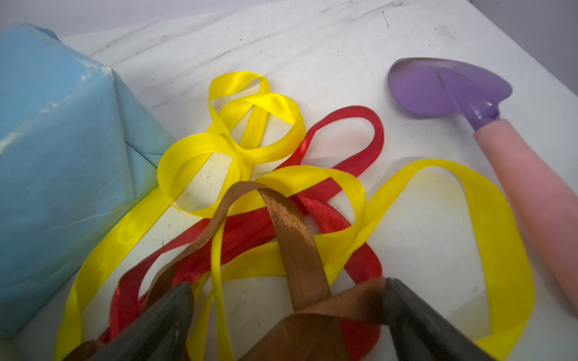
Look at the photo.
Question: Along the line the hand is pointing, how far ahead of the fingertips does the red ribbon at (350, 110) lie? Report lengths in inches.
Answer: Close to 3.8 inches.

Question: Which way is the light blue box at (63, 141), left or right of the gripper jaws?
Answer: I'd say left.

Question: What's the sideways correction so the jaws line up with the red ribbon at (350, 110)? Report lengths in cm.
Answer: 4.8 centimetres to the right.

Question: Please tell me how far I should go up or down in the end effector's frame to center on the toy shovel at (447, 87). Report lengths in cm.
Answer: The up/down move of the end effector in its own frame that lines it up with the toy shovel at (447, 87) is 7.6 centimetres up.

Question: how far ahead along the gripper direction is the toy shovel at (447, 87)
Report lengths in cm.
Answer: I'd say 9.8 centimetres.

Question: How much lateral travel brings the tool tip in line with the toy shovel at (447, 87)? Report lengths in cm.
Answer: I'd say 11.7 centimetres to the right.

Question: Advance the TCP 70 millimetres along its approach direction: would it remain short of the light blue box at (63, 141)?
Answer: No.

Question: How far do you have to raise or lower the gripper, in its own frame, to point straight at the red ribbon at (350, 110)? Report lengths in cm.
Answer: The up/down move of the end effector in its own frame that lines it up with the red ribbon at (350, 110) is 6.1 centimetres up.

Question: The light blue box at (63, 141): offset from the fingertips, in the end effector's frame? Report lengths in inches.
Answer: Move 4.4 inches to the left, 2.3 inches up and 1.4 inches forward.

